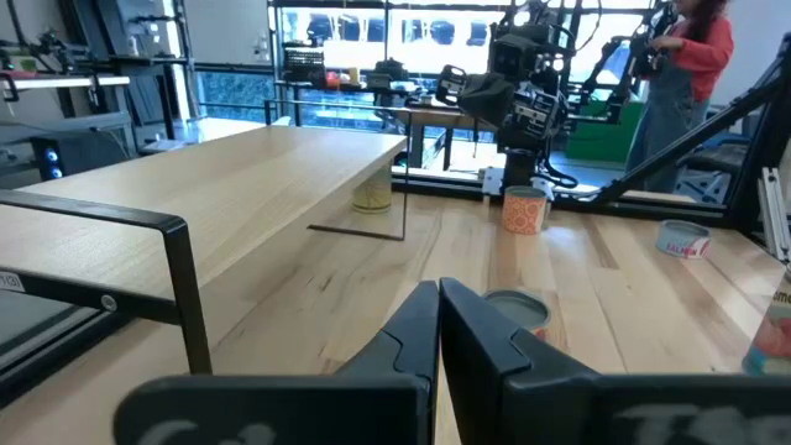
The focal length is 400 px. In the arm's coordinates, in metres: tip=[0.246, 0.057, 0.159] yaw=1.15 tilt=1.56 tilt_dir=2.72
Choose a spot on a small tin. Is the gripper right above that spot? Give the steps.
Small tin: at (517, 304)
Spot straight below the gripper: below the image
Offset right in the image ≈ 0.109 m
Offset up in the image ≈ 0.235 m
Image right, in the arm's axes = (cos(yaw), sin(yaw)) = (cos(1.15), sin(1.15)) = (0.408, 0.913)
Image up, in the arm's axes = (-sin(yaw), cos(yaw)) = (-0.913, 0.408)
Move = offset right * image right + offset up * image up = 0.109 * (0.408, 0.913) + 0.235 * (-0.913, 0.408) = (-0.170, 0.195) m
New position = tip + move = (0.246, 0.057) + (-0.170, 0.195) = (0.076, 0.252) m
Distance to move = sqrt((-0.170)^2 + 0.195^2) = 0.259 m
Lined up (within 0.02 m)? 0.259 >= 0.02, so no
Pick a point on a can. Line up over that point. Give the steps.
Can: at (768, 360)
Spot straight below the gripper: below the image
Offset right in the image ≈ 0.302 m
Offset up in the image ≈ 0.173 m
Image right, in the arm's axes = (cos(yaw), sin(yaw)) = (cos(1.15), sin(1.15)) = (0.408, 0.913)
Image up, in the arm's axes = (-sin(yaw), cos(yaw)) = (-0.913, 0.408)
Move = offset right * image right + offset up * image up = 0.302 * (0.408, 0.913) + 0.173 * (-0.913, 0.408) = (-0.035, 0.346) m
New position = tip + move = (0.246, 0.057) + (-0.035, 0.346) = (0.211, 0.403) m
Distance to move = sqrt((-0.035)^2 + 0.346^2) = 0.348 m
Lined up to begin with (within 0.02 m)? 0.348 >= 0.02, so no
